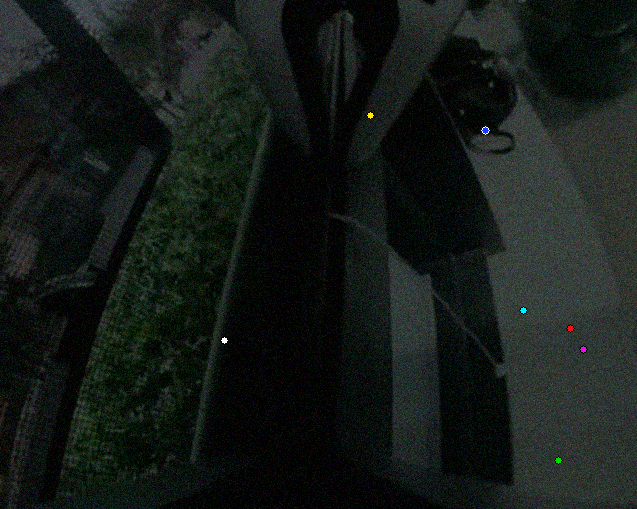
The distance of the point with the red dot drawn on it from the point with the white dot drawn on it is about 0.801 m.
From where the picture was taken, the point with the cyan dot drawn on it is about 0.694 m away.
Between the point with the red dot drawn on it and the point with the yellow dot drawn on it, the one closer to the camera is the point with the yellow dot drawn on it.
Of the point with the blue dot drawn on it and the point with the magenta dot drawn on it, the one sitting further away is the point with the blue dot drawn on it.
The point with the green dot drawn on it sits 0.498 m from the camera.
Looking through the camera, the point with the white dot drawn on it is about 0.113 m away.
